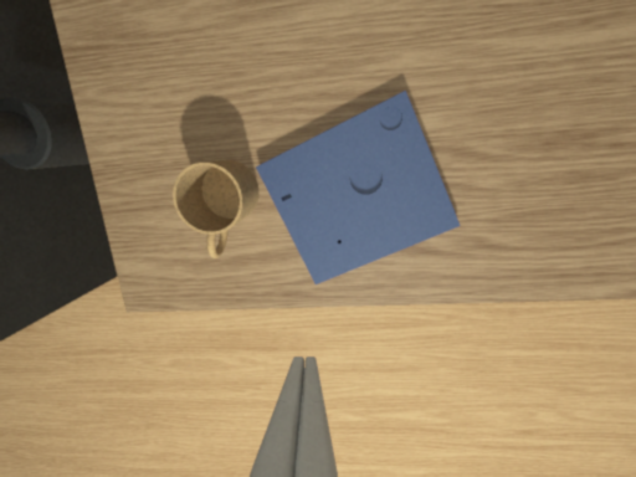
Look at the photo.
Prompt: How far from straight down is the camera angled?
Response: ~17°

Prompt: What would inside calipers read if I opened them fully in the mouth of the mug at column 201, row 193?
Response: ~7.5 cm

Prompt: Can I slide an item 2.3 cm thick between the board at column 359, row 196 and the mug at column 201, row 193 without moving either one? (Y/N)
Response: N

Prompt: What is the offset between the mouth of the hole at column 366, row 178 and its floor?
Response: ~0.6 cm

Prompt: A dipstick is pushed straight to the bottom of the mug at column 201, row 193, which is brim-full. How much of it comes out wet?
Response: ~6.7 cm

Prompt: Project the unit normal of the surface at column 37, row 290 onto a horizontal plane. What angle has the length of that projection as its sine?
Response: ~90°

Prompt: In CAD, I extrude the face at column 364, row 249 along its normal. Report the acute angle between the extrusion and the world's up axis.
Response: ~0°

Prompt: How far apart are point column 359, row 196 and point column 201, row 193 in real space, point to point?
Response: ~20.5 cm

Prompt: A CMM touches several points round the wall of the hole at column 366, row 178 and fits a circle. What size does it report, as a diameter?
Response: ~3.8 cm

